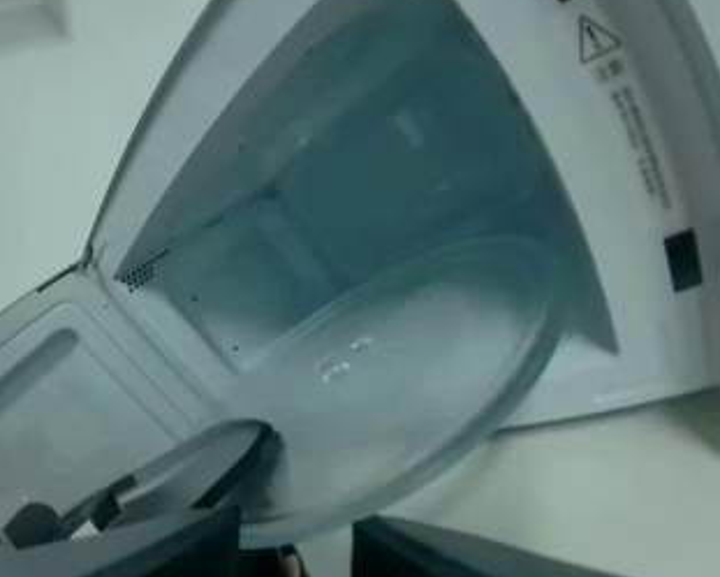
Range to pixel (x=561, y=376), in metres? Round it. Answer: 0.15 metres
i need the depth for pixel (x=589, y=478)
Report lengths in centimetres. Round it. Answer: 15 centimetres
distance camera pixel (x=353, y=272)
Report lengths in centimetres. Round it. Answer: 47 centimetres
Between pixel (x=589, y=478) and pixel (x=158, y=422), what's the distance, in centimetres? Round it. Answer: 29 centimetres
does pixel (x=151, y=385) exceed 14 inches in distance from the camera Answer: Nope
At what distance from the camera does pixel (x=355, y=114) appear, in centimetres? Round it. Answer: 36 centimetres
